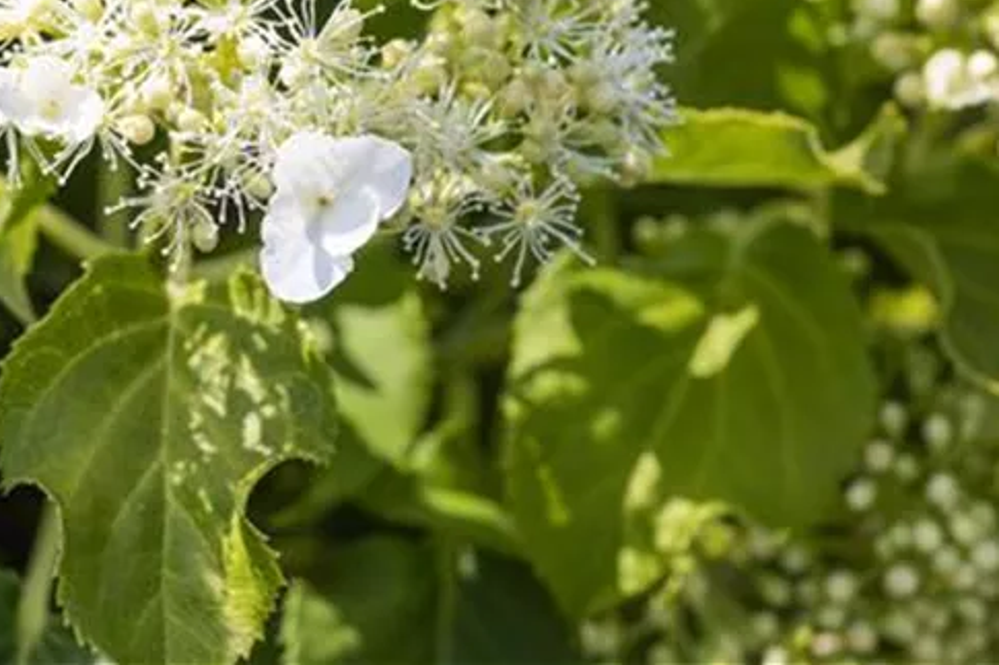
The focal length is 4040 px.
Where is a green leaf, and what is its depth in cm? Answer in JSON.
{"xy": [682, 392], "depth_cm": 73.8}
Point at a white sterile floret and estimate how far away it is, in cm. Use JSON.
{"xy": [328, 208], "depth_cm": 62.0}
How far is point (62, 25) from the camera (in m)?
0.634
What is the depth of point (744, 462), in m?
0.732
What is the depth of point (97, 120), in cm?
62.5
